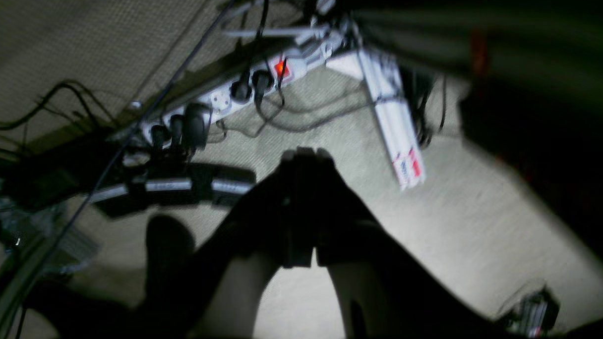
Need depth of the white power strip seen at (x=219, y=101) from the camera. Give it in inches. A rough figure will do. Leave out the unit.
19
Checking: how far is the spot at (x=349, y=37) from my camera right now in inches? A rough figure will do. Leave out the unit.
18
What's the distance from my viewpoint to the white table leg seen at (x=393, y=117) in inches? A rough figure will do. Leave out the unit.
22
How much is the distance from the white table leg seen at (x=393, y=117) to the spot at (x=446, y=153) in inches? A rough figure will do. Leave out the unit.
8
Kindly provide the distance between the spot at (x=349, y=37) and the white power strip seen at (x=219, y=101). Give it in inches. A rough figure will do. Leave out the unit.
10
